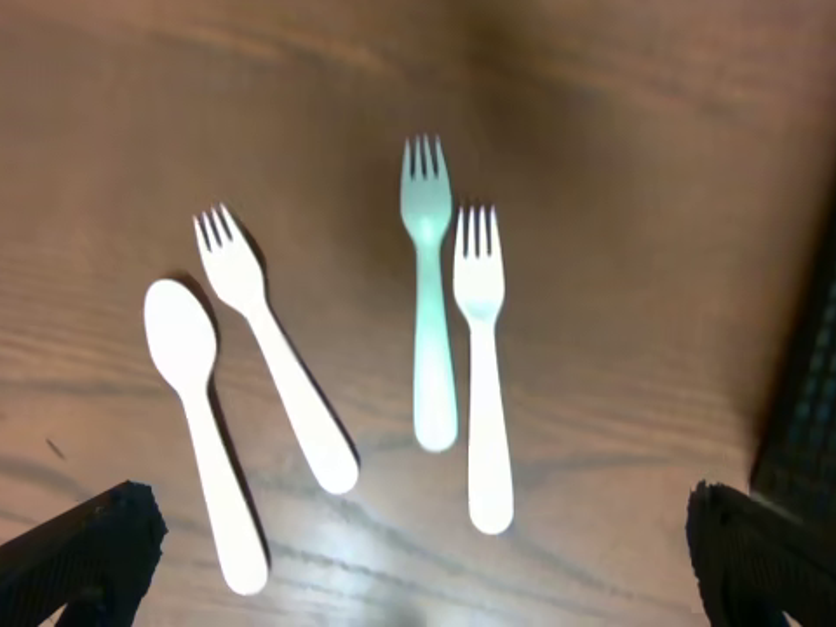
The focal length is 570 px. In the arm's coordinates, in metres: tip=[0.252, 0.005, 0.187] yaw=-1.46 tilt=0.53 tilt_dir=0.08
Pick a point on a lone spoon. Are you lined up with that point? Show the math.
Lone spoon: pixel (204, 434)
Spot straight below the gripper: (409, 410)
Error right in the image ≈ -0.104 m
Error up in the image ≈ -0.014 m
Image right, in the arm's axes = (cos(yaw), sin(yaw)) = (cos(-1.46), sin(-1.46)) = (0.111, -0.994)
Image up, in the arm's axes = (-sin(yaw), cos(yaw)) = (0.994, 0.111)
Move = error right · image right + error up · image up = -0.104 · (0.111, -0.994) + (-0.014) · (0.994, 0.111) = (-0.025, 0.102) m
Target = tip + move = (0.252, 0.005) + (-0.025, 0.102) = (0.227, 0.107) m
Distance to move = √((-0.025)² + 0.102²) = 0.105 m
Lined up (within 0.02 m)? 0.105 ≥ 0.02, so no
